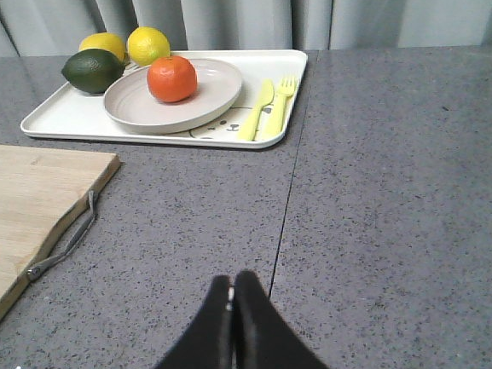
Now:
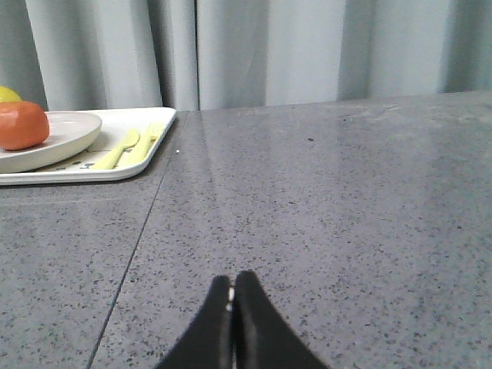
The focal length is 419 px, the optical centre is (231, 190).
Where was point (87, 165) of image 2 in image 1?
[232, 127]
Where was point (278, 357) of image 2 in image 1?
on the gripper
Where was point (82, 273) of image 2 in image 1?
[245, 249]
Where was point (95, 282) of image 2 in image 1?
[256, 261]
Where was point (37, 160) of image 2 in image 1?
[194, 124]
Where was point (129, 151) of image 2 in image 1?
[266, 110]
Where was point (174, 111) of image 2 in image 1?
[305, 56]
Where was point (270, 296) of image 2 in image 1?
[392, 299]
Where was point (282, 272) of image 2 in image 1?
[404, 276]
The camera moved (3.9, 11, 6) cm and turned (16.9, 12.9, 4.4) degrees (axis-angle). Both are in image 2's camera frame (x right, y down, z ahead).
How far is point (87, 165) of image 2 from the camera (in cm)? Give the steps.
Match in image 1: (232, 127)
Lens distortion: small
Corrected for the turn = (232, 127) rotated by (-16.9, -12.9, -4.4) degrees = (135, 256)
Disparity in y = 256 − 165 = 91 px
Pixels from centre = 256 − 190 = 66 px
Depth = (focal length × move down − pixels from centre × move ahead) ÷ disparity = (419 × 11 − 66 × 6) ÷ 91 = (4609 − 396) ÷ 91 = 4213 ÷ 91 = 46.3 cm
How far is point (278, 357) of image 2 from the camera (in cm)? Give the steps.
Match in image 1: it moves with the camera, so can't triangulate
Depth by eye ≈ 7.3 cm
